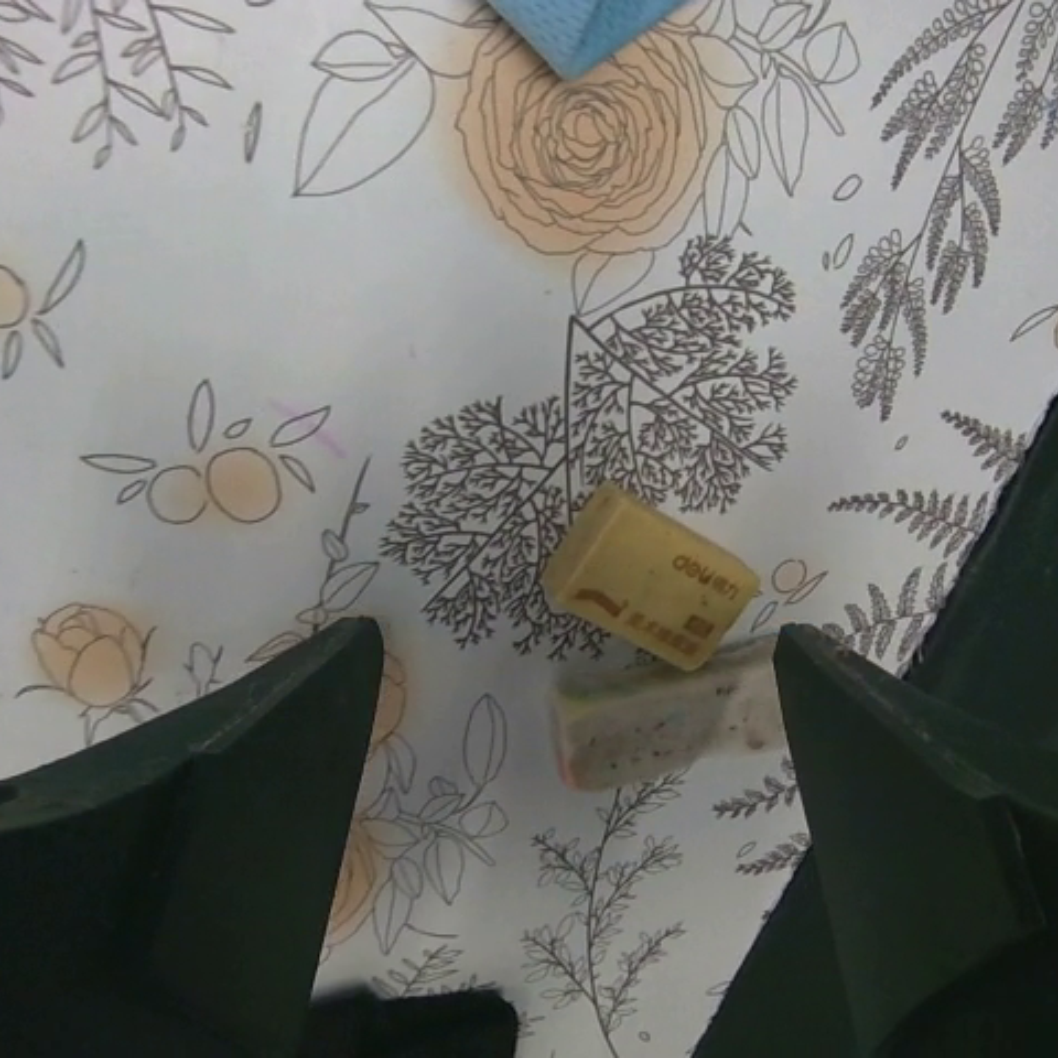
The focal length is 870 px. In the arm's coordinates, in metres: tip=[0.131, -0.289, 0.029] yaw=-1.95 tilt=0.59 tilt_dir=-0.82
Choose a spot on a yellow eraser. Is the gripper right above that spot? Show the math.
Yellow eraser: at (638, 574)
Where the gripper would land: (558, 611)
Error right in the image ≈ 0.010 m
Error up in the image ≈ 0.012 m
Image right, in the arm's axes = (cos(yaw), sin(yaw)) = (cos(-1.95), sin(-1.95)) = (-0.370, -0.929)
Image up, in the arm's axes = (-sin(yaw), cos(yaw)) = (0.929, -0.370)
Move = error right × image right + error up × image up = 0.010 × (-0.370, -0.929) + 0.012 × (0.929, -0.370) = (0.007, -0.014) m
Target = tip + move = (0.131, -0.289) + (0.007, -0.014) = (0.138, -0.303) m
Length of the move = √(0.007² + (-0.014)²) = 0.016 m
Lined up (within 0.02 m)? 0.016 < 0.02, so yes
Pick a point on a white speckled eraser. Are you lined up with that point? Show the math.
White speckled eraser: at (633, 726)
Where the gripper would land: (558, 611)
Error right in the image ≈ 0.011 m
Error up in the image ≈ -0.019 m
Image right, in the arm's axes = (cos(yaw), sin(yaw)) = (cos(-1.95), sin(-1.95)) = (-0.370, -0.929)
Image up, in the arm's axes = (-sin(yaw), cos(yaw)) = (0.929, -0.370)
Move = error right × image right + error up × image up = 0.011 × (-0.370, -0.929) + (-0.019) × (0.929, -0.370) = (-0.022, -0.003) m
Target = tip + move = (0.131, -0.289) + (-0.022, -0.003) = (0.109, -0.292) m
Length of the move = √((-0.022)² + (-0.003)²) = 0.022 m
Lined up (within 0.02 m)? 0.022 ≥ 0.02, so no
